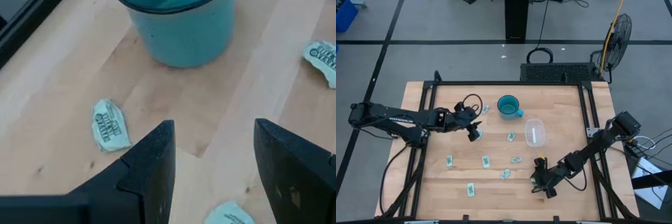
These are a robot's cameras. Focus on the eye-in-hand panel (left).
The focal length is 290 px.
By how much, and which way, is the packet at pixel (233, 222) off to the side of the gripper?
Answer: My estimate is 0.026 meters to the right.
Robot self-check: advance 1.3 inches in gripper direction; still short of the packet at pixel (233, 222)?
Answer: yes
